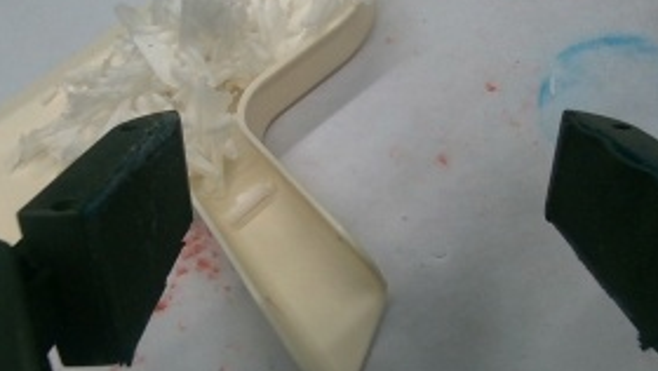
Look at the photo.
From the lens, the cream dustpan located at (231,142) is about 154 millimeters away.
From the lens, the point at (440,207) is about 141 millimeters away.
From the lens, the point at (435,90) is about 162 millimeters away.
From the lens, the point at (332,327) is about 133 millimeters away.
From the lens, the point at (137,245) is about 83 millimeters away.
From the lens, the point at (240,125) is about 150 millimeters away.
